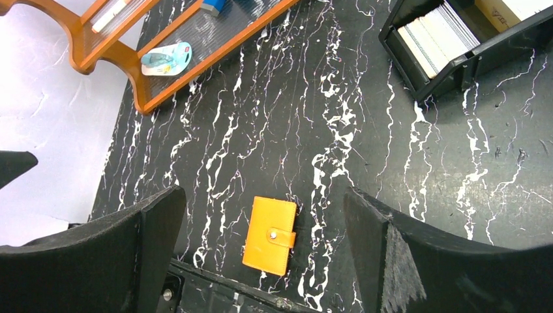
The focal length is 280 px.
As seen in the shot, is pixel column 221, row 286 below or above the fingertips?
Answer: below
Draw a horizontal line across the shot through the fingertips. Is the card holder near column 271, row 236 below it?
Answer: yes
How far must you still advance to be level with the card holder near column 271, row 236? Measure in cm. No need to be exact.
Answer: 10 centimeters
